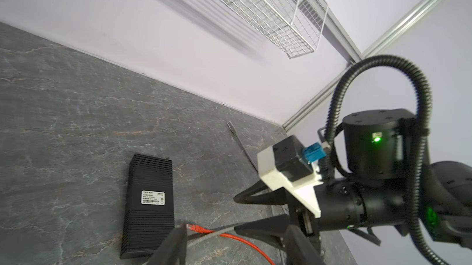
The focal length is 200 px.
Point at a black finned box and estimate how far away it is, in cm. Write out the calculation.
Location: (148, 210)
Endpoints: (125, 205), (173, 210)
Size in pixels = √((173 − 125)² + (210 − 205)²) = 48 px
Physical size ≈ 6.9 cm
Depth = focal length × physical size / size in pixels = 200 × 6.9 / 48 = 28.8 cm
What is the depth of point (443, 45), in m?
0.634
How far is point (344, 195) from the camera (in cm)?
22.9
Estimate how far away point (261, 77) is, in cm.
69.5
